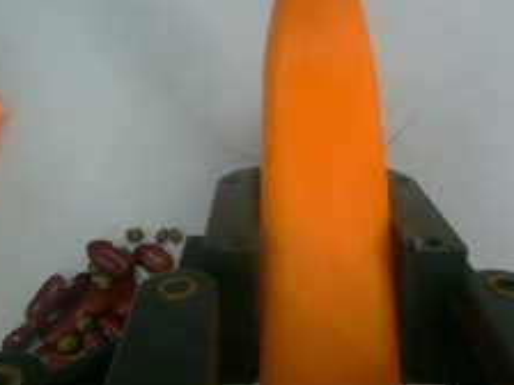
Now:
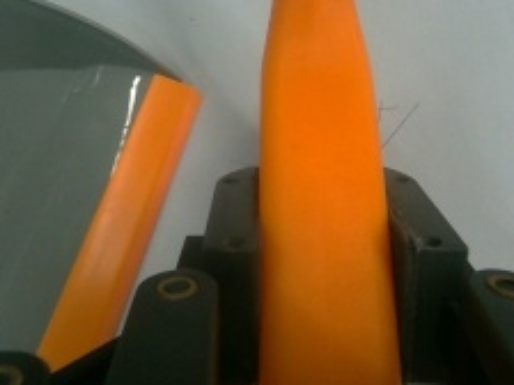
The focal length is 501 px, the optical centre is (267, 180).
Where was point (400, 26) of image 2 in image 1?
[195, 29]
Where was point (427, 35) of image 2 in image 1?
[221, 34]
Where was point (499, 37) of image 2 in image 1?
hidden
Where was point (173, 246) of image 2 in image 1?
out of view
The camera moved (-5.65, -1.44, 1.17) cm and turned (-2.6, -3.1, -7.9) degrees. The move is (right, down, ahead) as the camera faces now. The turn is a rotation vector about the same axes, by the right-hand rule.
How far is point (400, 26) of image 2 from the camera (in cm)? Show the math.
In image 1: (195, 29)
Lens distortion: small
Corrected for the turn = (195, 29) rotated by (2.6, 3.1, 7.9) degrees = (245, -2)
Shift in x = 245 - 400 = -155 px
Pixels from centre = 245 - 267 = -22 px
Depth = (focal length * move right - pixels from centre * move ahead) / shift = (501 * (-5.65) - (-22) * 1.17) / (-155) = (-2830.65 - (-25.74)) / (-155) = -2804.91 / (-155) = 18.1 cm
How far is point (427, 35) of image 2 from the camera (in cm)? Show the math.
In image 1: (221, 34)
Lens distortion: small
Corrected for the turn = (221, 34) rotated by (2.6, 3.1, 7.9) degrees = (270, 6)
Shift in x = 270 - 427 = -157 px
Pixels from centre = 270 - 267 = 3 px
Depth = (focal length * move right - pixels from centre * move ahead) / shift = (501 * (-5.65) - 3 * 1.17) / (-157) = (-2830.65 - 3.51) / (-157) = -2834.16 / (-157) = 18.1 cm
